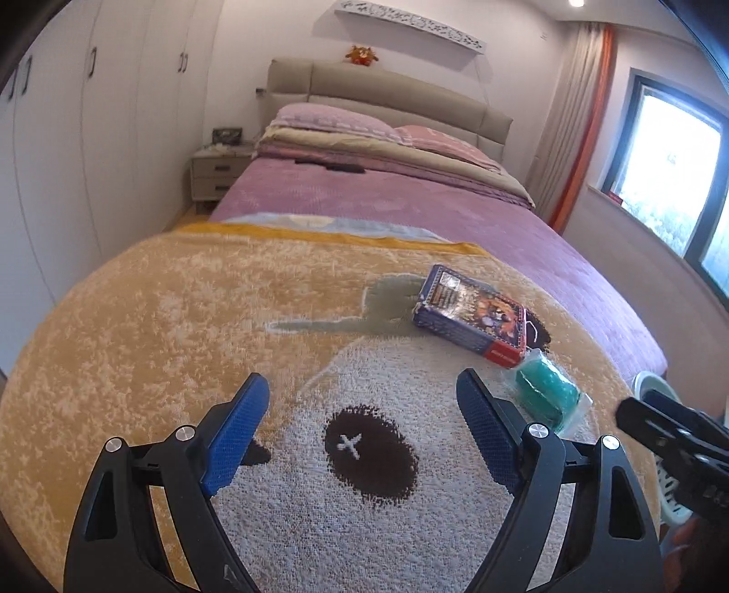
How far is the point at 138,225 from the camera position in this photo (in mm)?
1070

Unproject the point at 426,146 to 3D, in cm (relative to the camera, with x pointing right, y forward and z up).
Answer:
(34.9, 139.2, 87.0)

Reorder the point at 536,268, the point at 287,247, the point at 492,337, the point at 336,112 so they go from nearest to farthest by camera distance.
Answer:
1. the point at 492,337
2. the point at 287,247
3. the point at 536,268
4. the point at 336,112

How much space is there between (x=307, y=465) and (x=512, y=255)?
0.957 m

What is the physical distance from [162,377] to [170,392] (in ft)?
0.039

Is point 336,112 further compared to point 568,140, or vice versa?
point 568,140

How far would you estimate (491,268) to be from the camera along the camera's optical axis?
28.2 cm

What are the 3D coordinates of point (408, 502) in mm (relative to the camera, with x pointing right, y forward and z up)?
(22, 112, -100)

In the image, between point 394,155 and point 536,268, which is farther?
point 394,155

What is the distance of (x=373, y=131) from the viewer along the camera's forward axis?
1.312m

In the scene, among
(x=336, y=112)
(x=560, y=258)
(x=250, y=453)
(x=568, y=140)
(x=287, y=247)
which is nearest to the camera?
(x=250, y=453)

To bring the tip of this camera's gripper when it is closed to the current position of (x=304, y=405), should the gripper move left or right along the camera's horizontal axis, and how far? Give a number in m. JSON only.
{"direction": "left", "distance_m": 0.033}

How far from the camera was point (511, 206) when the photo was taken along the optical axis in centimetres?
147.5

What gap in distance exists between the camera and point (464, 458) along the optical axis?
0.439ft

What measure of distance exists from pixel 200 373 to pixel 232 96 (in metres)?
2.259

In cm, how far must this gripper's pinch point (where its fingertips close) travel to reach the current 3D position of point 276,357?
6.0

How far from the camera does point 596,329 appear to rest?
0.651m

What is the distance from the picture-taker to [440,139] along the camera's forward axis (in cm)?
142.8

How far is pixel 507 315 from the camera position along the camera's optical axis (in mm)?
202

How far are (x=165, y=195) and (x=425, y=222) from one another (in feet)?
5.019

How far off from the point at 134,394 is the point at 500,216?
1433 millimetres

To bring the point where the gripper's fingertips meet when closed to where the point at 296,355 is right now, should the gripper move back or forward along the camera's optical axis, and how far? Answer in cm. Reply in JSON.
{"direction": "forward", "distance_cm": 3.4}

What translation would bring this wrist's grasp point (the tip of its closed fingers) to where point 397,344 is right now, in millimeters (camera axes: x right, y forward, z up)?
(22, 57, 5)

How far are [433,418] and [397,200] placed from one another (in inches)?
38.07

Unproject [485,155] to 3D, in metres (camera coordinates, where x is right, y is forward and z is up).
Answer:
(0.806, 1.583, 0.972)

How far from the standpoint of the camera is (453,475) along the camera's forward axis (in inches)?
4.91
